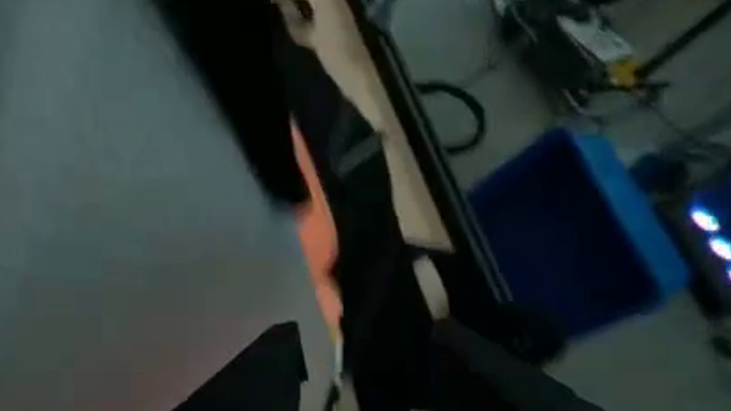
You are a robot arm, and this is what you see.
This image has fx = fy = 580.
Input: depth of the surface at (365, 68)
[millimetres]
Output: 553 mm
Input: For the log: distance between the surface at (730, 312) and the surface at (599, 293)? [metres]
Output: 1.276 m
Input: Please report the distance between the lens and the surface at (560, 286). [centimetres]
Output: 140.0 cm
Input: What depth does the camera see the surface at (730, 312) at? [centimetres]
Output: 226.7 cm
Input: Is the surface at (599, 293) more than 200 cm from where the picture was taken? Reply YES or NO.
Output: NO
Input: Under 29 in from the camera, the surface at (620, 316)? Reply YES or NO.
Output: NO
